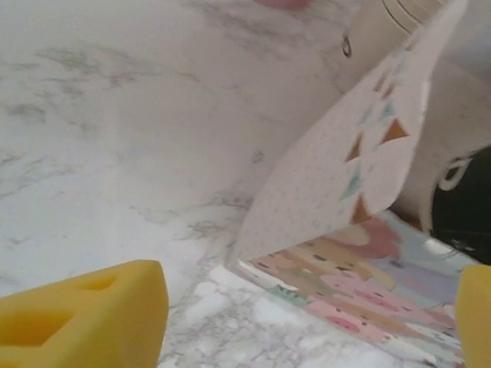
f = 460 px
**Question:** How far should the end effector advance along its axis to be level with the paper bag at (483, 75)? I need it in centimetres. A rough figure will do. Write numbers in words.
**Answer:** seventeen centimetres

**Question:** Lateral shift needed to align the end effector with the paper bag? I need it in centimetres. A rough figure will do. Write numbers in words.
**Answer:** nine centimetres to the right

